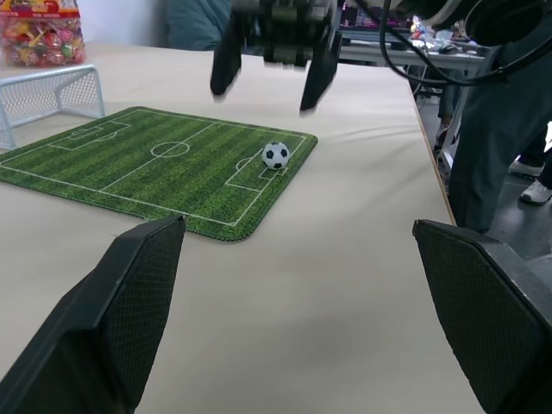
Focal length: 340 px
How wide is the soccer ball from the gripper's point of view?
22 millimetres
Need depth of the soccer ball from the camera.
282 millimetres
